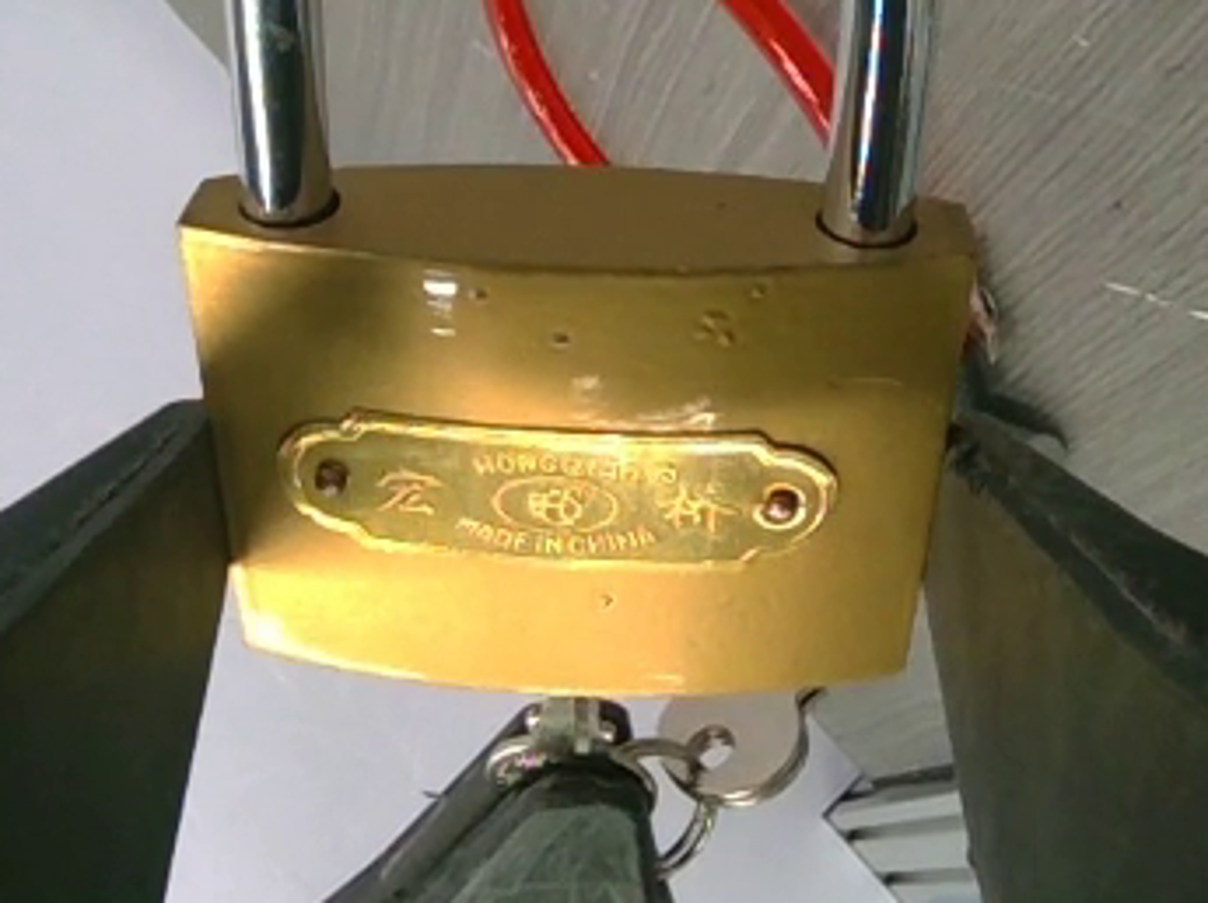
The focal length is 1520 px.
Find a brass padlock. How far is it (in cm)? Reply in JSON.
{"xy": [582, 376], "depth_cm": 12.7}
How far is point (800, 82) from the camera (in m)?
0.403
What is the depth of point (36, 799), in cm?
9.7
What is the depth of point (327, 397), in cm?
13.1
